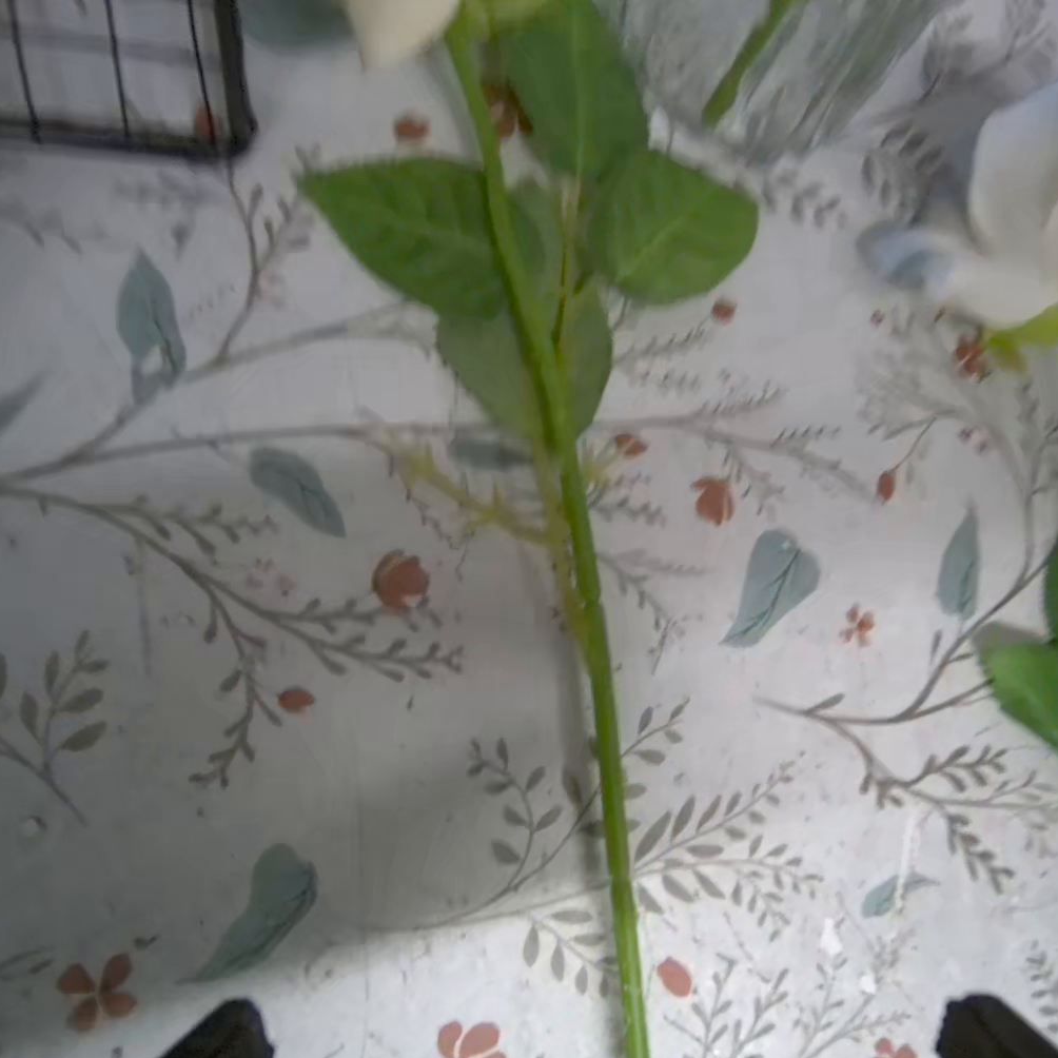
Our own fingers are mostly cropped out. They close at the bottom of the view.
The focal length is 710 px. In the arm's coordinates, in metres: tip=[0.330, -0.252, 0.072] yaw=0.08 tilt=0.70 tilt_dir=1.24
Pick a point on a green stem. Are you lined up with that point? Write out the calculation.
Green stem: pixel (590, 621)
Spot straight below the gripper: (514, 934)
Error right in the picture ≈ 0.015 m
Error up in the picture ≈ 0.062 m
Picture right, in the arm's axes = (cos(yaw), sin(yaw)) = (cos(0.08), sin(0.08)) = (0.997, 0.080)
Picture up, in the arm's axes = (-sin(yaw), cos(yaw)) = (-0.080, 0.997)
Move = error right × picture right + error up × picture up = 0.015 × (0.997, 0.080) + 0.062 × (-0.080, 0.997) = (0.010, 0.063) m
Target = tip + move = (0.330, -0.252) + (0.010, 0.063) = (0.340, -0.189) m
Length of the move = √(0.010² + 0.063²) = 0.064 m
Lined up (within 0.02 m)? 0.064 ≥ 0.02, so no
